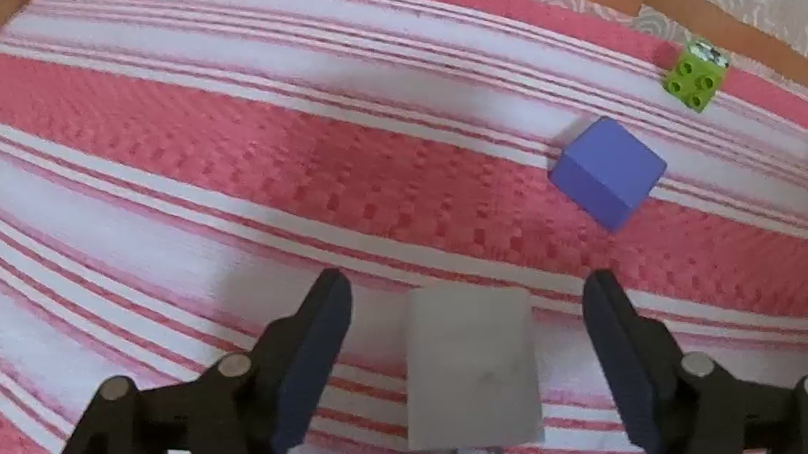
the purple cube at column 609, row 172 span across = 4.0cm
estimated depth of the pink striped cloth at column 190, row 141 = 16.5cm
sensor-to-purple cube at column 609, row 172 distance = 17.6cm
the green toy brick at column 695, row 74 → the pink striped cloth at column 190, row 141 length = 27.8cm
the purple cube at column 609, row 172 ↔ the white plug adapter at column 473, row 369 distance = 10.1cm
